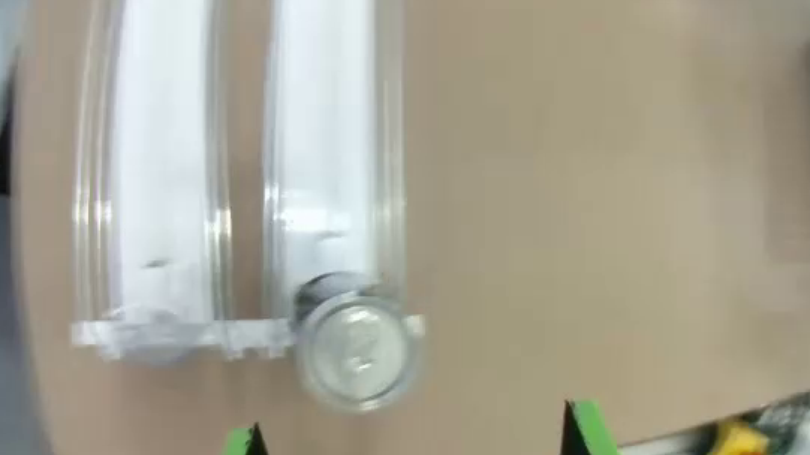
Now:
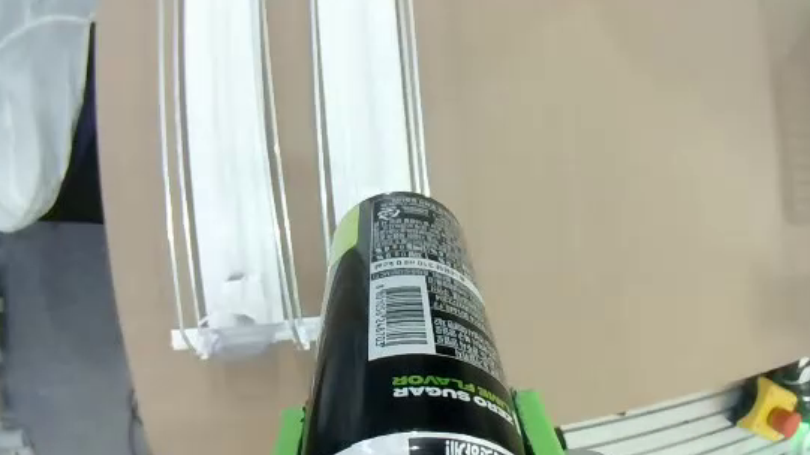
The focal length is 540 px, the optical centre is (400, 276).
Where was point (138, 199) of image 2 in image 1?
[58, 163]
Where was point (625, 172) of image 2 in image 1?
[612, 186]
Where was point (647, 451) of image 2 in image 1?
out of view
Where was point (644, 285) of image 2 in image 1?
[622, 312]
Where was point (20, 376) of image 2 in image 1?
out of view
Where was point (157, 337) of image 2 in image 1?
[65, 328]
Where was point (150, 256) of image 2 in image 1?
[64, 231]
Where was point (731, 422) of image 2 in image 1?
out of view
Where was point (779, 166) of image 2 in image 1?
[768, 197]
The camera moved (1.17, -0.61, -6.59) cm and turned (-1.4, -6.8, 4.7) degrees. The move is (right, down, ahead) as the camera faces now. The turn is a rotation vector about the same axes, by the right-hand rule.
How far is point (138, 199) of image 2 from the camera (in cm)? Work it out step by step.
In image 1: (58, 163)
Lens distortion: too large to triangulate
Depth by eye ~ 42.2 cm
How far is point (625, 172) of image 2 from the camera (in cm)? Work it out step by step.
In image 1: (612, 186)
Lens distortion: too large to triangulate
Depth by eye ~ 46.8 cm
